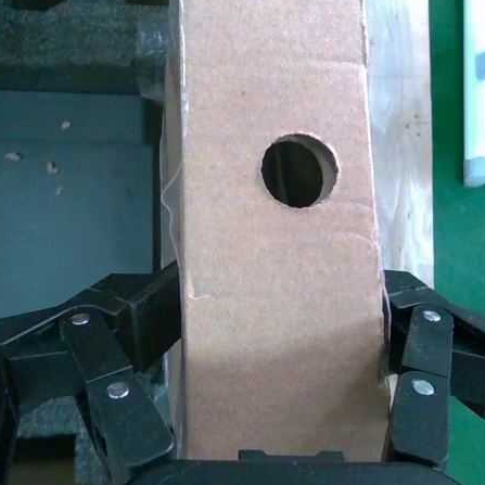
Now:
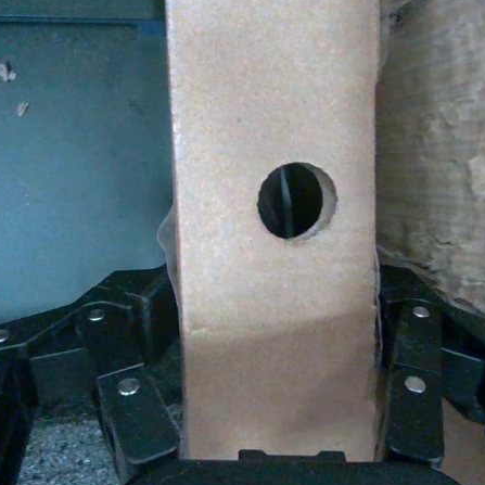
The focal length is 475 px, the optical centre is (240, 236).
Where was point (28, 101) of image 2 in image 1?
[63, 186]
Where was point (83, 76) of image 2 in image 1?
[98, 172]
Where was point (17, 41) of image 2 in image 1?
[60, 151]
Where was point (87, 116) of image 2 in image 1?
[99, 197]
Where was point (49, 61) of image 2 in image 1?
[78, 163]
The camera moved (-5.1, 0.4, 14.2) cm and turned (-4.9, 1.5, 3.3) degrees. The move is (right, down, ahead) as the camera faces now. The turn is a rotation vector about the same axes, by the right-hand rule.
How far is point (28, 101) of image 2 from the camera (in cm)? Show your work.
In image 1: (63, 186)
Lens distortion: small
Corrected for the turn = (63, 186) rotated by (4.9, -1.5, -3.3) degrees = (43, 155)
Parallax in y = 155 - 101 = 54 px
Pixels from centre = 155 - 236 = -81 px
Depth = (focal length · move down - pixels from centre · move ahead) / parallax = (475 · 0.4 - (-81) · 14.2) / 54 = (190 - (-1150.2)) / 54 = 1340.2 / 54 = 24.8 cm
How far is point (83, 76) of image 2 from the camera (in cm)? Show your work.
In image 1: (98, 172)
Lens distortion: small
Corrected for the turn = (98, 172) rotated by (4.9, -1.5, -3.3) degrees = (77, 138)
Parallax in y = 138 - 76 = 62 px
Pixels from centre = 138 - 236 = -98 px
Depth = (focal length · move down - pixels from centre · move ahead) / parallax = (475 · 0.4 - (-98) · 14.2) / 62 = (190 - (-1391.6)) / 62 = 1581.6 / 62 = 25.5 cm
